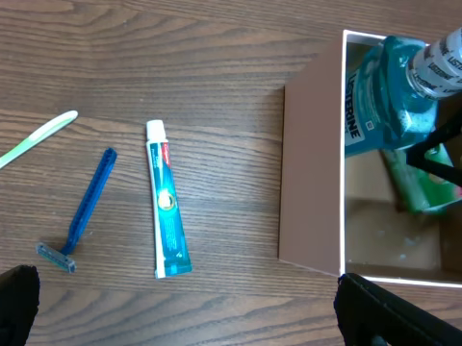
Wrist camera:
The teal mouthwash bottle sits 19.0 centimeters from the camera.
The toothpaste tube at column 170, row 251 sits 28.3 centimeters from the camera.
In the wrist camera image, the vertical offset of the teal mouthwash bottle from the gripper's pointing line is 4.4 centimeters up.
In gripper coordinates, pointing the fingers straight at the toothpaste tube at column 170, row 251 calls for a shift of 1.3 centimeters left and 11.5 centimeters down.
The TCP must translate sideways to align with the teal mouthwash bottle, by 13.8 centimeters right.
